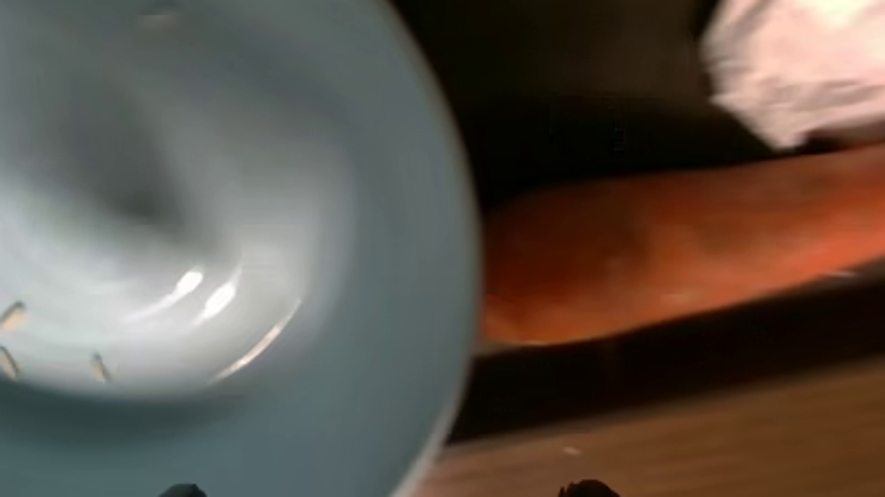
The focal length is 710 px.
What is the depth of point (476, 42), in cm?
13.1
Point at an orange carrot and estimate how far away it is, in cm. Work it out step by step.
Location: (615, 256)
Edges: (763, 165), (783, 287)
Span in pixels = √((783 - 763)² + (287 - 165)²) = 124 px
True span ≈ 2.3 cm
Depth = focal length × true span / span in pixels = 710 × 2.3 / 124 = 13.2 cm
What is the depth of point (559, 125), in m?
0.138
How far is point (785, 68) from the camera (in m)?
0.130
